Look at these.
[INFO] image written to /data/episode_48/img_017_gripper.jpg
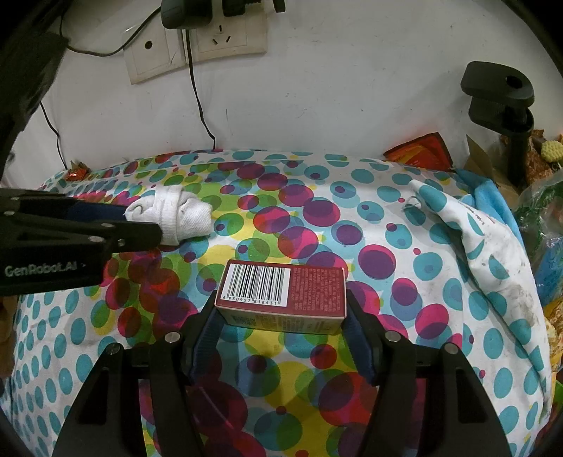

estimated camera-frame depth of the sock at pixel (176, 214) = 13cm
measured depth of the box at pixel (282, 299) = 9cm
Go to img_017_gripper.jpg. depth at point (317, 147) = 22cm
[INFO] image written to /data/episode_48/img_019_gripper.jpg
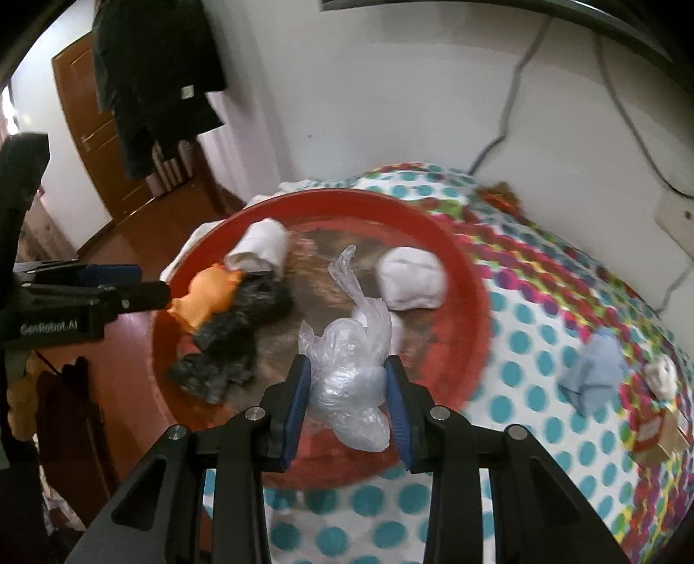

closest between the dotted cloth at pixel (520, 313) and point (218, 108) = the dotted cloth at pixel (520, 313)
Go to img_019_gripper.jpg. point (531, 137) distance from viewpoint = 25cm
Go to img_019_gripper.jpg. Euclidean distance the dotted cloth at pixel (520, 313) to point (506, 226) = 15cm
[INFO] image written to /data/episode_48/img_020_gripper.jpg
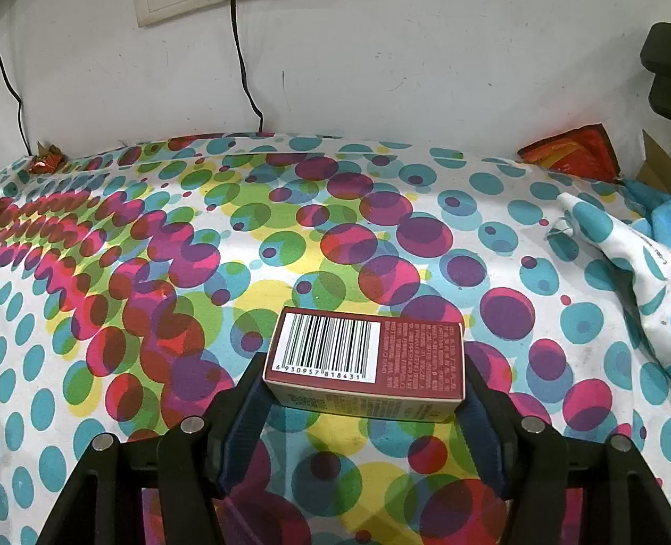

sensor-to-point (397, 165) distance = 21cm
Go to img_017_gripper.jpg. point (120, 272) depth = 14cm
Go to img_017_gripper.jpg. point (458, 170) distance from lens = 20cm
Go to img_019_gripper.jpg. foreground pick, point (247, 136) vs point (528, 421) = point (528, 421)
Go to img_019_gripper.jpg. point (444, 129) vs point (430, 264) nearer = point (430, 264)
